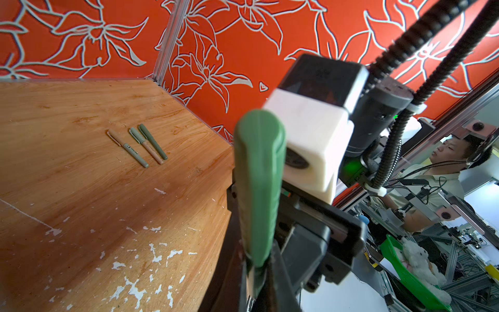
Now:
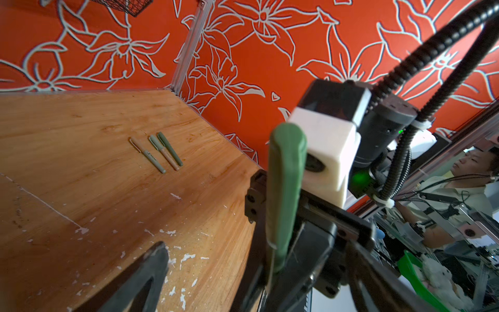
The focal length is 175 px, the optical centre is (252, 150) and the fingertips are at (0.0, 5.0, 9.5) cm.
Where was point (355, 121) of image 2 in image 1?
[346, 107]
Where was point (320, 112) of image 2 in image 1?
[304, 95]
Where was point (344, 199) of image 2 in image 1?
[332, 196]
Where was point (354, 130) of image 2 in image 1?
[345, 118]
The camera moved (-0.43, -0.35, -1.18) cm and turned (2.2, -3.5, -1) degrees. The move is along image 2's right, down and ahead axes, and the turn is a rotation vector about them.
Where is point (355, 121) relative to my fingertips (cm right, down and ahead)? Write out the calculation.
Same point in image 1: (346, 107)
Lens distortion: small, but non-square pixels can throw off triangulation
Depth by eye: about 9.2 cm
Right of the camera = (x - centre x) * depth / focal length = (355 - 252) * 9.2 / 175 = 5.4 cm
Down from the camera = (y - centre y) * depth / focal length = (121 - 150) * 9.2 / 175 = -1.5 cm
Offset = (right, down, depth) - fingertips = (5.4, -1.5, 9.2) - (0.0, 5.0, 9.5) = (5.4, -6.5, -0.3) cm
Between the fingers? no
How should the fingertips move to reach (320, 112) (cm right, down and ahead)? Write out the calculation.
Same point in image 1: (304, 95)
Lens distortion: small, but non-square pixels can throw off triangulation
Depth by eye: about 9.6 cm
Right of the camera = (x - centre x) * depth / focal length = (320 - 252) * 9.6 / 175 = 3.7 cm
Down from the camera = (y - centre y) * depth / focal length = (112 - 150) * 9.6 / 175 = -2.1 cm
Offset = (right, down, depth) - fingertips = (3.7, -2.1, 9.6) - (0.0, 5.0, 9.5) = (3.7, -7.1, 0.1) cm
Between the fingers? no
